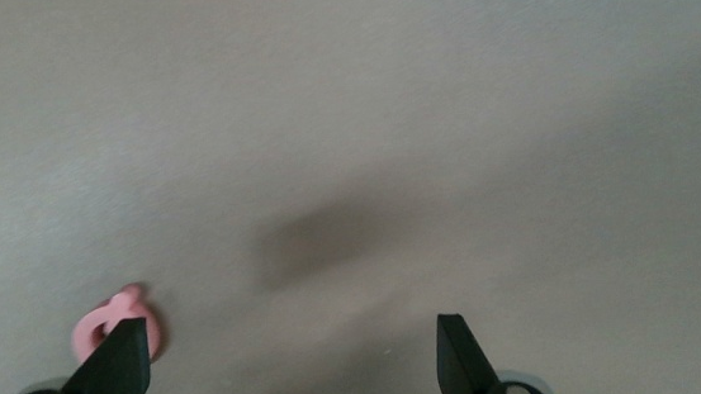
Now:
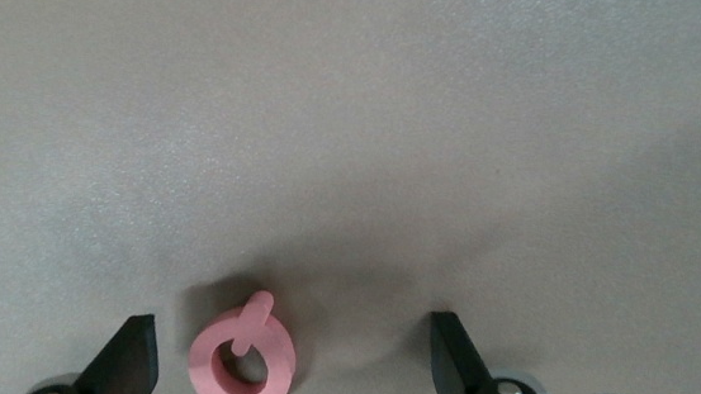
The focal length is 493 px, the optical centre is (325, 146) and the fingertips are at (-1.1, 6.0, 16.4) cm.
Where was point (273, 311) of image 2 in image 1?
[139, 298]
